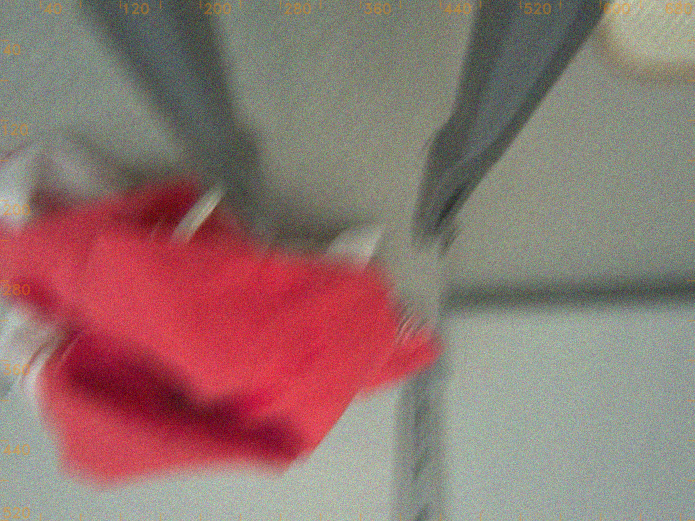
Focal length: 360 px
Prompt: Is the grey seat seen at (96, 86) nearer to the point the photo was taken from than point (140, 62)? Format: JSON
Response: {"value": false}

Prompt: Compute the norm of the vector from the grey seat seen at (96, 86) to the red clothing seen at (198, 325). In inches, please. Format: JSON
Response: {"value_in": 4.2}

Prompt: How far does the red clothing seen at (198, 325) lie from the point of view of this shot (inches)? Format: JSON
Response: {"value_in": 5.8}

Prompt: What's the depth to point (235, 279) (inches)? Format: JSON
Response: {"value_in": 5.8}

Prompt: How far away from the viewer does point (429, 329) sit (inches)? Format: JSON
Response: {"value_in": 14.3}

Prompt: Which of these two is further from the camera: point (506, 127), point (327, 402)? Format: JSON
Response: {"value": "point (327, 402)"}

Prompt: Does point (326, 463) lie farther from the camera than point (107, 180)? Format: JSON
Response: {"value": true}

